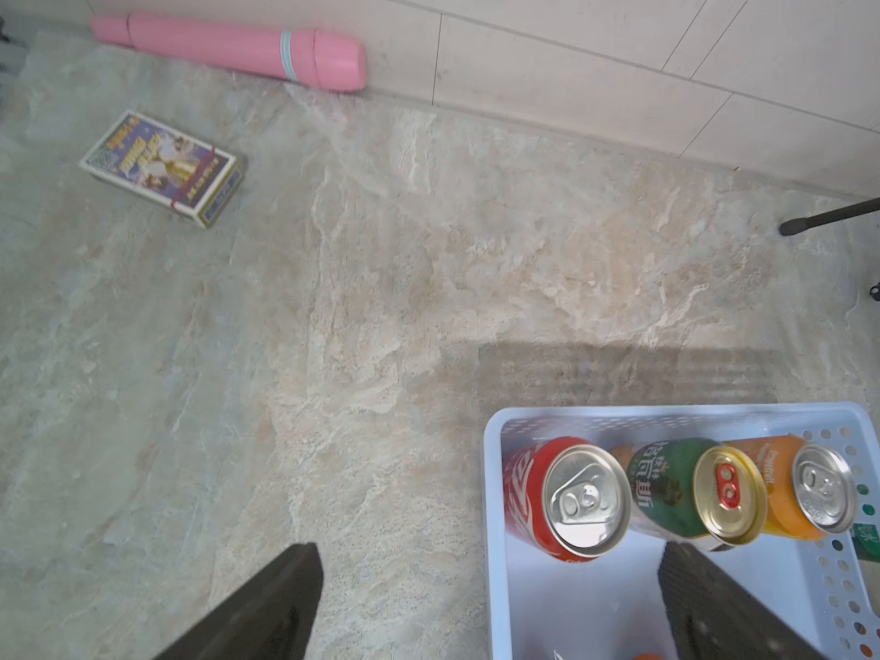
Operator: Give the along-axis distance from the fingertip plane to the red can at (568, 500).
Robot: Estimated 3 inches.
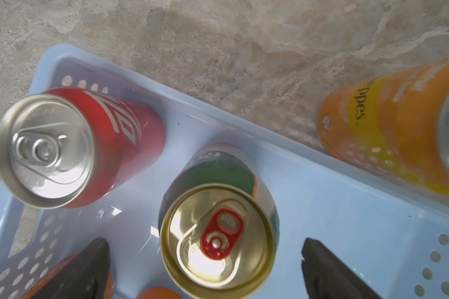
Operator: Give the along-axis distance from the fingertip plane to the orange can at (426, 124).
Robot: Estimated 1 inch.
